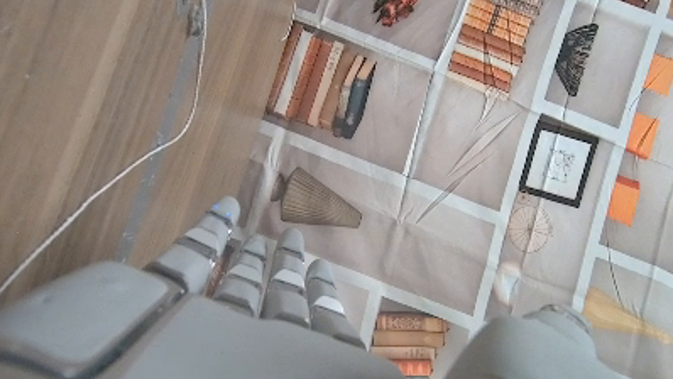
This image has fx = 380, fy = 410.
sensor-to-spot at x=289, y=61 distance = 58 cm
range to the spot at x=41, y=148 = 16 cm
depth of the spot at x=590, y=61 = 62 cm
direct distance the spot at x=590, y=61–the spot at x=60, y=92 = 70 cm
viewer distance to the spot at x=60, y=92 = 16 cm
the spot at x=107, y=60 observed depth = 19 cm
